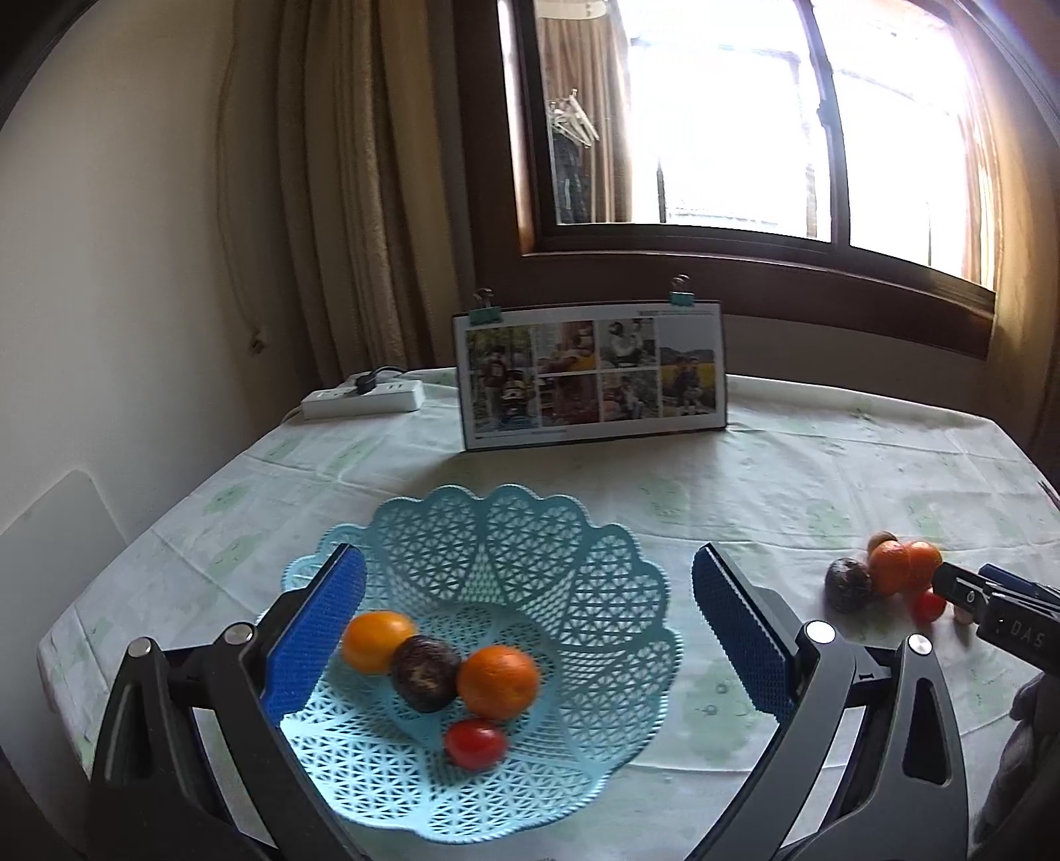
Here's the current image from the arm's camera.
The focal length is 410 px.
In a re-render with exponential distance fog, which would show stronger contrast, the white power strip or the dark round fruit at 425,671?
the dark round fruit

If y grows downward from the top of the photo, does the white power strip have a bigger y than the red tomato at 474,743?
no

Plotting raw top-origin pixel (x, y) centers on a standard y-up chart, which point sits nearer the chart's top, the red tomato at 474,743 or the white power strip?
the red tomato

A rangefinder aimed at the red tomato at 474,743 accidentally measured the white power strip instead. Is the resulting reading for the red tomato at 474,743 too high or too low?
too high

